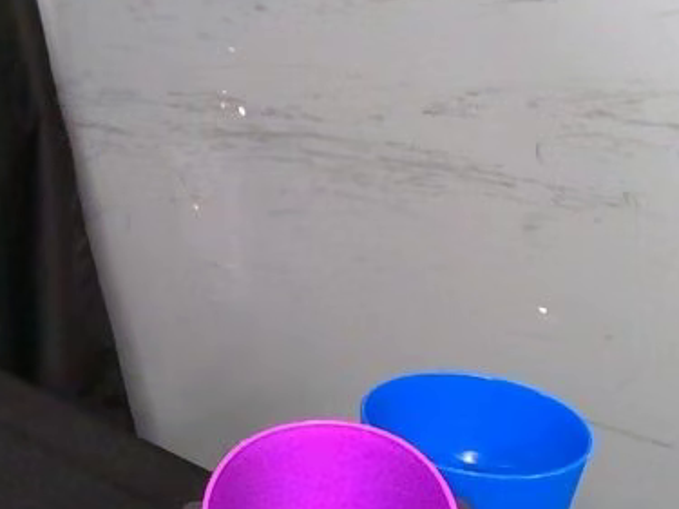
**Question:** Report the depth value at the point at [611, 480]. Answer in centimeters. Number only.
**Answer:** 60.2

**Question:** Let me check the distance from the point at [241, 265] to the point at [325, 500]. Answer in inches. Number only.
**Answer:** 25.0

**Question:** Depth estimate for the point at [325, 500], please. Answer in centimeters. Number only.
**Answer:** 16.7

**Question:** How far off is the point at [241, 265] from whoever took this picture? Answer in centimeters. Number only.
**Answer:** 79.1

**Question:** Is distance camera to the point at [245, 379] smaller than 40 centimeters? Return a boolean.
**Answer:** false

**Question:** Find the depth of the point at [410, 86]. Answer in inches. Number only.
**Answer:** 23.6

